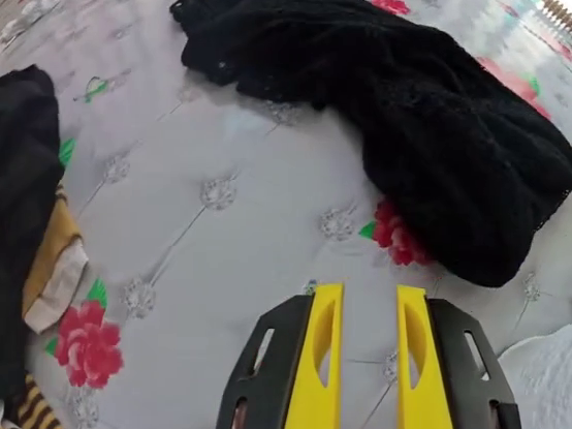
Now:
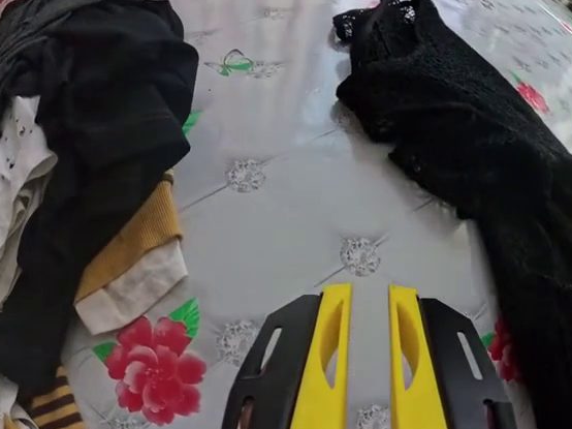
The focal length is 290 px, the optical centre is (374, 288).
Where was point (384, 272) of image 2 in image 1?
[246, 199]
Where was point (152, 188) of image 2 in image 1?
[51, 208]
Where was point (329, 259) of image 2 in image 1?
[191, 205]
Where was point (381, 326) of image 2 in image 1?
[249, 244]
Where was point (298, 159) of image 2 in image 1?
[153, 138]
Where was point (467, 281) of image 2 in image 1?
[329, 181]
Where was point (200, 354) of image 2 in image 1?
[113, 318]
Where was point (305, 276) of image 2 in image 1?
[174, 225]
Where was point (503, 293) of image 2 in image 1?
[373, 180]
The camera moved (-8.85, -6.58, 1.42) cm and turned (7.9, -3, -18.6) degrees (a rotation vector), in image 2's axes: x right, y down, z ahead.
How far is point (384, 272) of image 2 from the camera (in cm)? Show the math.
Match in image 1: (246, 199)
Lens distortion: too large to triangulate
Depth by eye ≈ 24.1 cm
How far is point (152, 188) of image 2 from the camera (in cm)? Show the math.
Match in image 1: (51, 208)
Lens distortion: too large to triangulate
Depth by eye ≈ 16.3 cm
